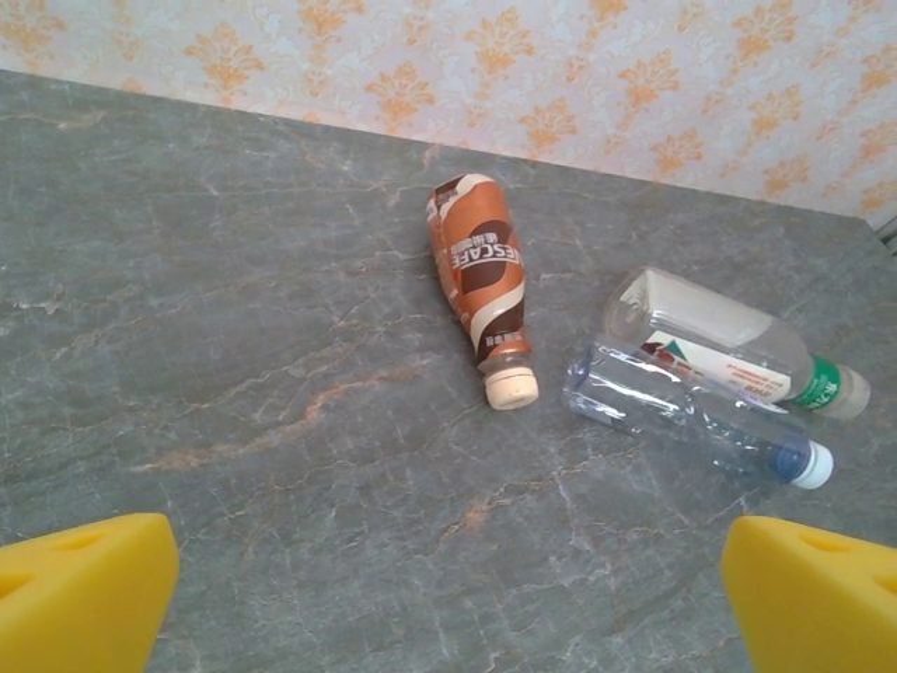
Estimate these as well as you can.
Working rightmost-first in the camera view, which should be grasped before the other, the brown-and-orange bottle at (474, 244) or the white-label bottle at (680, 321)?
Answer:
the white-label bottle
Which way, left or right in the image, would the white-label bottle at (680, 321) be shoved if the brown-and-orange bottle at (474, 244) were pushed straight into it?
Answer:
right
